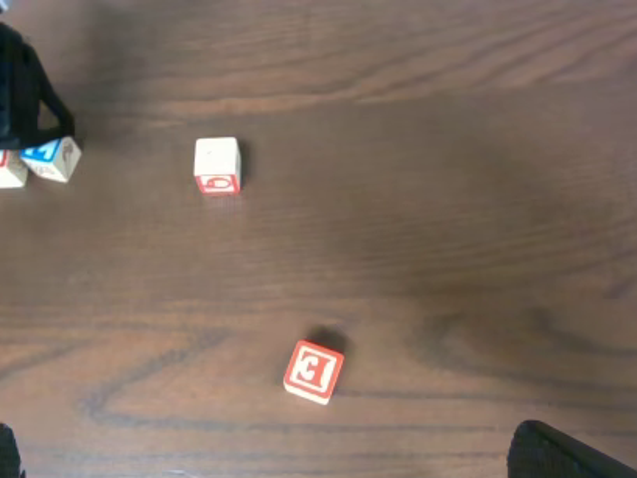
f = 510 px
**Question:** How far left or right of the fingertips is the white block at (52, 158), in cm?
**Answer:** left: 15.7 centimetres

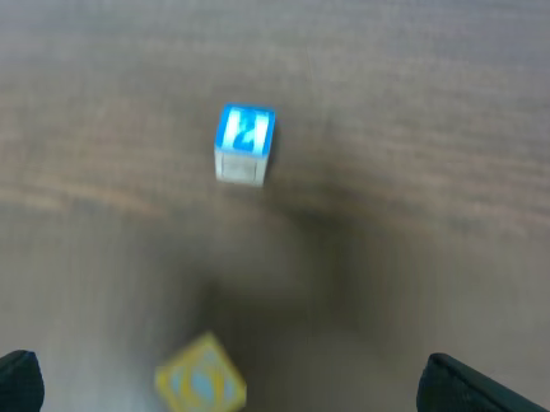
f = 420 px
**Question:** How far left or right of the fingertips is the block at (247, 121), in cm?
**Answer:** right: 1.2 centimetres

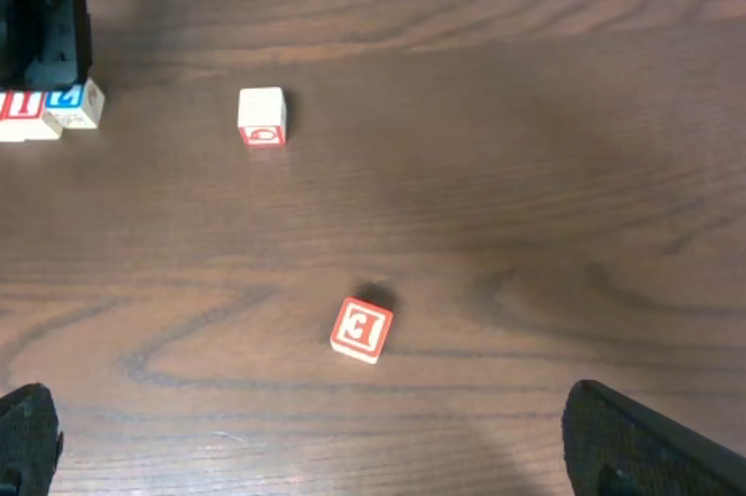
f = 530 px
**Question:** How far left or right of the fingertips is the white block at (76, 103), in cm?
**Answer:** left: 16.9 centimetres

